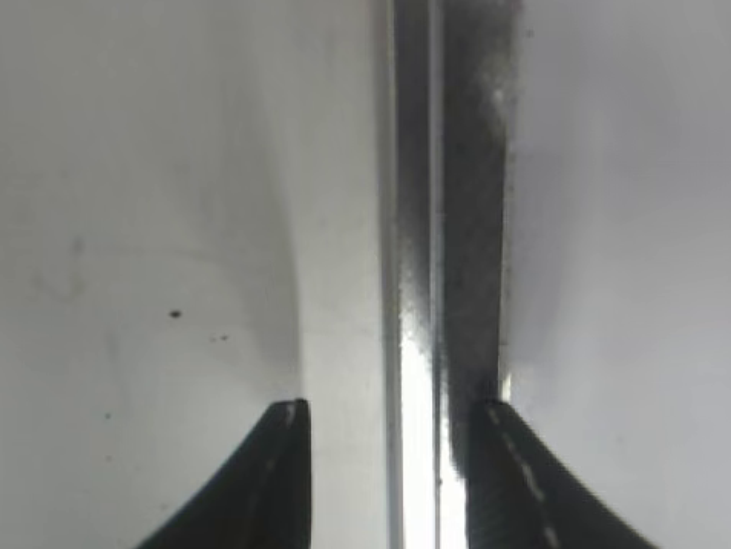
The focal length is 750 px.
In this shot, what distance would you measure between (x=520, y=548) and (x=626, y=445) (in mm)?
50

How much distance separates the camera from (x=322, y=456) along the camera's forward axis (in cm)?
13.3

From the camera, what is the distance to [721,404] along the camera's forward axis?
0.407 ft

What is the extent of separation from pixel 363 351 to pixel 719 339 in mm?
56

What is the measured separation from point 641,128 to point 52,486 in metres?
0.115

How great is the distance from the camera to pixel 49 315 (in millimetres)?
122

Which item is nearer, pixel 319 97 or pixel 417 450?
pixel 319 97

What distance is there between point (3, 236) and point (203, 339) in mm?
34

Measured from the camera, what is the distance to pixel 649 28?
98mm

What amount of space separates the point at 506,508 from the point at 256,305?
0.168 ft

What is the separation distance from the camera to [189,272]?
119 mm

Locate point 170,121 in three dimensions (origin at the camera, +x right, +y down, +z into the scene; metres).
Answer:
(-0.028, -0.022, 0.109)

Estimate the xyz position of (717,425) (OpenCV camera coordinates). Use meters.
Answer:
(0.058, 0.025, 0.126)

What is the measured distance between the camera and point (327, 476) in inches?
5.30

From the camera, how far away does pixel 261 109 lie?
0.108 m

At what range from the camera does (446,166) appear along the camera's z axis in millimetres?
104

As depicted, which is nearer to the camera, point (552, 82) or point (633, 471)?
point (552, 82)

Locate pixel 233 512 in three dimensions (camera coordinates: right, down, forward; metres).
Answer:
(-0.015, 0.027, 0.085)

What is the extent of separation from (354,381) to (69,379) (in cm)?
4.8

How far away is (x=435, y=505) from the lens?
13.2 centimetres

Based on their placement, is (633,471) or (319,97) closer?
(319,97)
